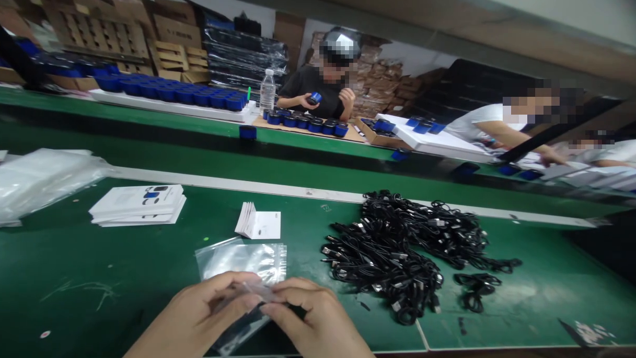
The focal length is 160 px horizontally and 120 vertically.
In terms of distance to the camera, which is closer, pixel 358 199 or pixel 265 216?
pixel 265 216

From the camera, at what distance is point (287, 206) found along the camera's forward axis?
14.34 inches

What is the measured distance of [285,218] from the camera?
0.34 m

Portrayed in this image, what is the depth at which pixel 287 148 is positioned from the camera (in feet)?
2.07

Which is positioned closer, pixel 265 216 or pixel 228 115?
pixel 265 216

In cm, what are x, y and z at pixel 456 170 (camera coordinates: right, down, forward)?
(69.8, -5.5, 90.7)

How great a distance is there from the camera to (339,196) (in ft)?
1.44

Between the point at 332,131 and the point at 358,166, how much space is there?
9.35 inches

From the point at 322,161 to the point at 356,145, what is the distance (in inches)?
8.00

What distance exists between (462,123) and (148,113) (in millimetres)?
1895

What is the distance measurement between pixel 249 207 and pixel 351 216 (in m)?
0.23

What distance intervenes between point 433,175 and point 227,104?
1056 millimetres

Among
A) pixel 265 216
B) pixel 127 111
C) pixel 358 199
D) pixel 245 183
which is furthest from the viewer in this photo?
pixel 127 111

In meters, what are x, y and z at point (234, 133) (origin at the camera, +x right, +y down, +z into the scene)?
(-0.321, -0.230, 0.595)

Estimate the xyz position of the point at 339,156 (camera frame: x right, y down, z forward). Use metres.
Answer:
(0.086, -0.123, 0.698)

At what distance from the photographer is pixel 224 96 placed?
63.1 centimetres

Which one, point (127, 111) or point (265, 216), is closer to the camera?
point (265, 216)

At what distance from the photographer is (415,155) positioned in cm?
85.8

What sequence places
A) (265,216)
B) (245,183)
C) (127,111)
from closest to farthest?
(265,216)
(245,183)
(127,111)

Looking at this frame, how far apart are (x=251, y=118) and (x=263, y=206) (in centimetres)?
62.5

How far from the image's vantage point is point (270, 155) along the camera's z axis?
62.2cm

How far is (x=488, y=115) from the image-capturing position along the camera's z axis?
115.3 centimetres

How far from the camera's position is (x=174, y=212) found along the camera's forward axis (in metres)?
0.27
